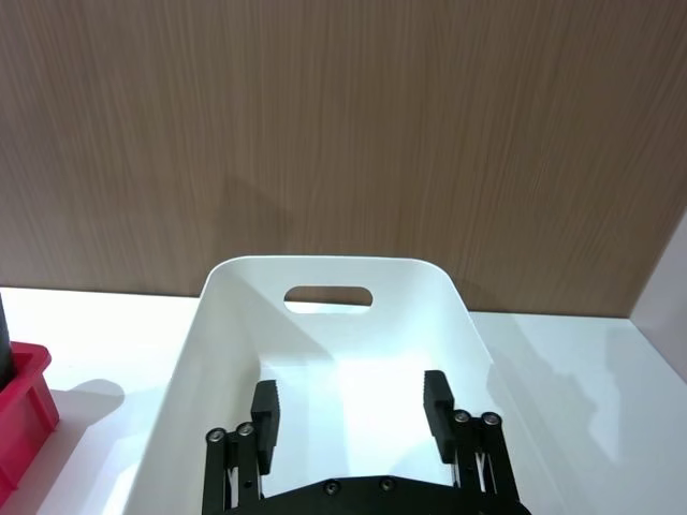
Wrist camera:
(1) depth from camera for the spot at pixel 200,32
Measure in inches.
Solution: It's roughly 13.8in from the lens.
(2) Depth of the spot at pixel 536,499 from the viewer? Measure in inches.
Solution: Its depth is about 7.2in.
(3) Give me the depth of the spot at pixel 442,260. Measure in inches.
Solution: 18.4in, roughly.
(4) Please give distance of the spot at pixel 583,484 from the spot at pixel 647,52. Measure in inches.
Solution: Around 14.2in, point to point.
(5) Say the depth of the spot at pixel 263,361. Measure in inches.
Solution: Looks like 15.9in.
